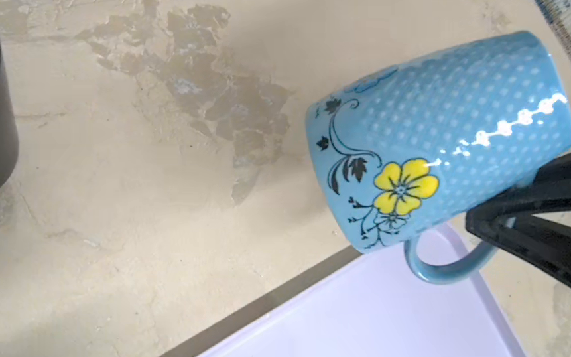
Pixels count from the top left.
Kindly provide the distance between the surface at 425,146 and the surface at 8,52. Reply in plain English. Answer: Just about 11.2 inches.
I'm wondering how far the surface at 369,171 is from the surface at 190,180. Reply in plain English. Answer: approx 6.6 inches
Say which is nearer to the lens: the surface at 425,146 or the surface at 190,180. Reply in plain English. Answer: The surface at 425,146, by the look of it.
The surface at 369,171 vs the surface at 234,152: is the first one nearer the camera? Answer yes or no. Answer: yes
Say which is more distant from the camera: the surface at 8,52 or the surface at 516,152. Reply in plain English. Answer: The surface at 8,52 is deeper.
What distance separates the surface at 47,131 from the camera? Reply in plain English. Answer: Approximately 11.7 inches.
